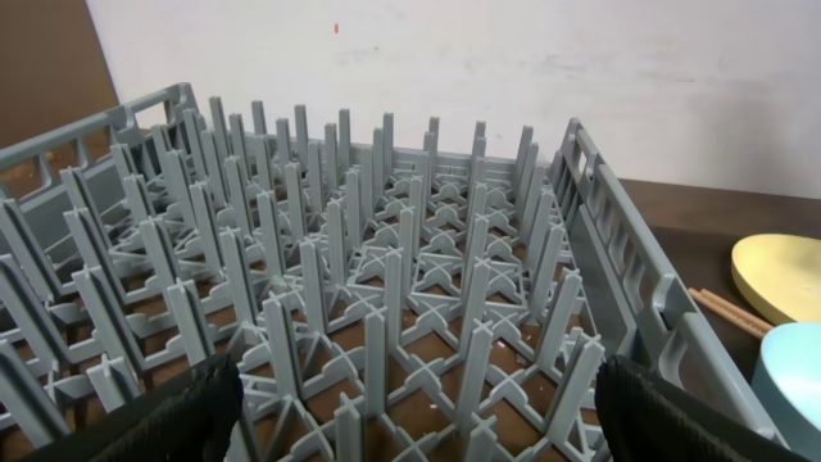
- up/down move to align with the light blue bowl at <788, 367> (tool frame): down by 5.3 inches
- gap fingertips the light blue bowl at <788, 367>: 12.6 inches
